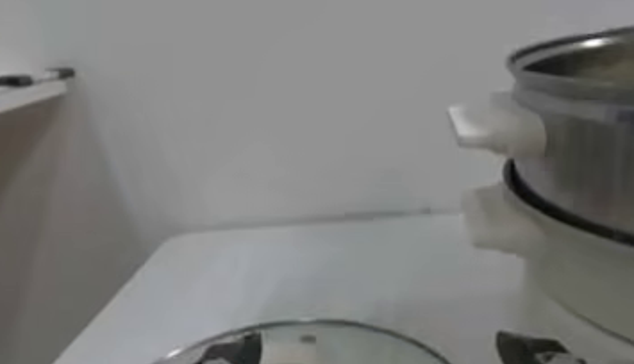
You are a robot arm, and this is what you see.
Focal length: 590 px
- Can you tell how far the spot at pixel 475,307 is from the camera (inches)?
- 20 in.
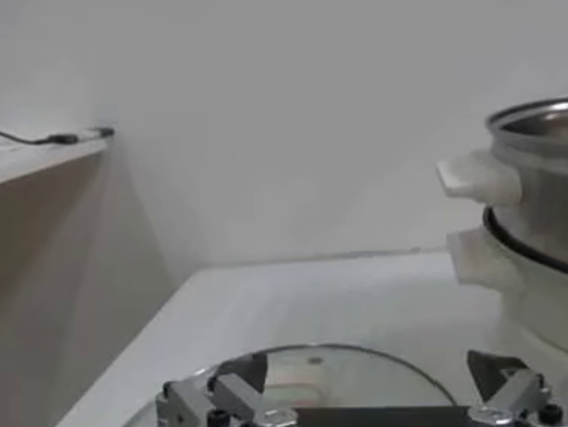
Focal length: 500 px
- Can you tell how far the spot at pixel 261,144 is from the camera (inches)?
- 28 in.
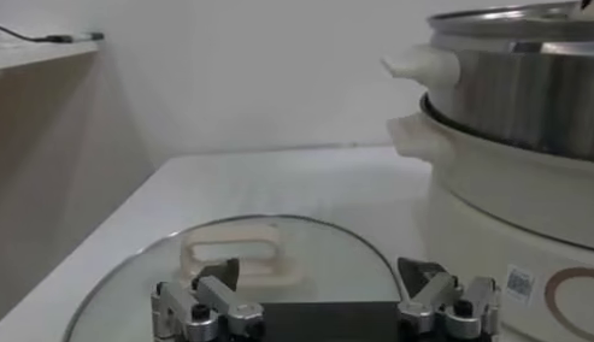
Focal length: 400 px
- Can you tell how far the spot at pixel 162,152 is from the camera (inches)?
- 28 in.
